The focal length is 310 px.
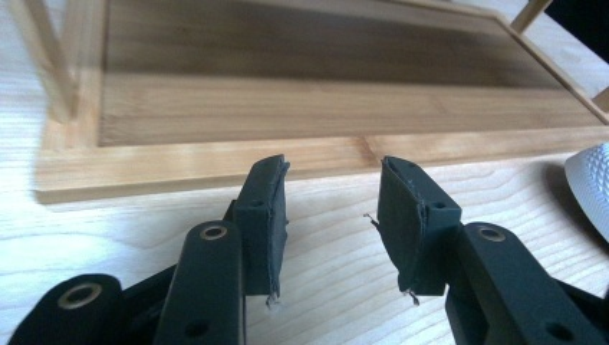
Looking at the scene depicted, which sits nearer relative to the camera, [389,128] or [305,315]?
[305,315]

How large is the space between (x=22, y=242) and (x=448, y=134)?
0.229 m

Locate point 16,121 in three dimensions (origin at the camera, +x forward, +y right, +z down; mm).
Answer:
(140, -131, -23)

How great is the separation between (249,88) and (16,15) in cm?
10.7

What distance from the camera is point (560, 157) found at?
0.255 meters

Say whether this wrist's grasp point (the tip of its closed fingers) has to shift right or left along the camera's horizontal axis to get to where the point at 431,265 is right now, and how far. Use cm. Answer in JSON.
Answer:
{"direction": "right", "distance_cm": 2.2}

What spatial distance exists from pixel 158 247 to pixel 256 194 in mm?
70

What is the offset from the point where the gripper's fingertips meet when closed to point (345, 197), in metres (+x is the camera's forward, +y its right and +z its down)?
(0.054, 0.012, 0.006)

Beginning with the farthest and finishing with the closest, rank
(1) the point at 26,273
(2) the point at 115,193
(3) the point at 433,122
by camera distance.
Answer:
(3) the point at 433,122, (2) the point at 115,193, (1) the point at 26,273

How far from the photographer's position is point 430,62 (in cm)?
27.9

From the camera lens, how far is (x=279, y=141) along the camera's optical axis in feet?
0.537

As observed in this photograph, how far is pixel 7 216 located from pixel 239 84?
0.411 feet

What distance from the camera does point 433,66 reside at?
276 mm

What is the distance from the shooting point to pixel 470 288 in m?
0.067

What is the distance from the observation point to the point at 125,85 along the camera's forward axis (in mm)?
165

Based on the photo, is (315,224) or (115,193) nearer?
(115,193)

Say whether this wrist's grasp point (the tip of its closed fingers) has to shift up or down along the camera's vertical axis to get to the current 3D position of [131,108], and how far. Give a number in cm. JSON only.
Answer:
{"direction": "up", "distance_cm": 4.0}

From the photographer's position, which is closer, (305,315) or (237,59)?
(305,315)

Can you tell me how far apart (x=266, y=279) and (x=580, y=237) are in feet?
0.751

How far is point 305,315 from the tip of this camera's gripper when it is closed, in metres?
0.053

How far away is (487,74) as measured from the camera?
0.985 ft

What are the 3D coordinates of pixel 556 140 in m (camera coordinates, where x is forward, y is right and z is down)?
(0.252, 0.205, -0.027)

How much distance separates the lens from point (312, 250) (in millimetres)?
144

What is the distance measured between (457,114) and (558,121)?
0.121 meters

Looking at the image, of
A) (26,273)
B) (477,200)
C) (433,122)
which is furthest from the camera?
(433,122)

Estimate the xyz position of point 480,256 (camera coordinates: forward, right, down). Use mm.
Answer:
(63, 35, 17)

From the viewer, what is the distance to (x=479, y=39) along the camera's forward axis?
344 millimetres
